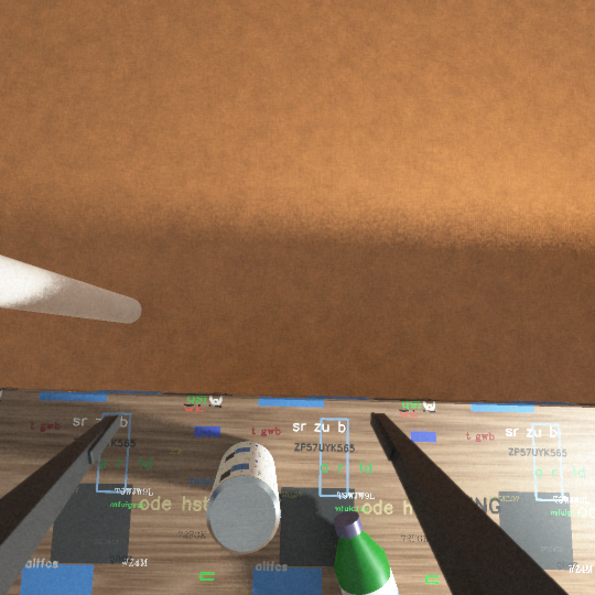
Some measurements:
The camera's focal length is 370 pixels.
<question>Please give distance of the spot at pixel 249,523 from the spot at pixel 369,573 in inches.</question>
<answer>6.3</answer>
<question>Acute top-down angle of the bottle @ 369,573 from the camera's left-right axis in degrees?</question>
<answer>72</answer>
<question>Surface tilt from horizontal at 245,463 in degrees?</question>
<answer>90</answer>
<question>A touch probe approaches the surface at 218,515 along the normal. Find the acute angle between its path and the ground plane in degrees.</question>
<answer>90</answer>
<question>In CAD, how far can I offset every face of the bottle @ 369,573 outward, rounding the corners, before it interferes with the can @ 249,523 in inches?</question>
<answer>3.0</answer>
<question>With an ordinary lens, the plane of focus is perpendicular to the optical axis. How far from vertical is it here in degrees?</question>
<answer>81</answer>
